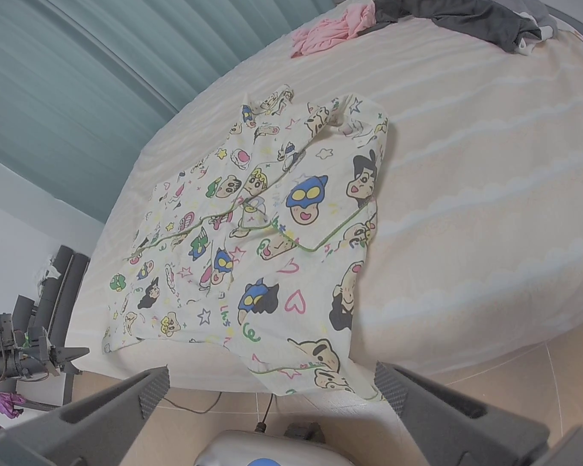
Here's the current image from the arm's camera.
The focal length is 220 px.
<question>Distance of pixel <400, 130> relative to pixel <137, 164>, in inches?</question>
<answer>55.0 in</answer>
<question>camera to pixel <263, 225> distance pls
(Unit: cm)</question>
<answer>26.9 cm</answer>
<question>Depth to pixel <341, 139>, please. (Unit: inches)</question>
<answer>11.5 in</answer>
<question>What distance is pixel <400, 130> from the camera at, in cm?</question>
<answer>25.4 cm</answer>
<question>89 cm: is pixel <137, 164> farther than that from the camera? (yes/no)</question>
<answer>yes</answer>
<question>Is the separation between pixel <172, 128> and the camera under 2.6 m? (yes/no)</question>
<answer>yes</answer>
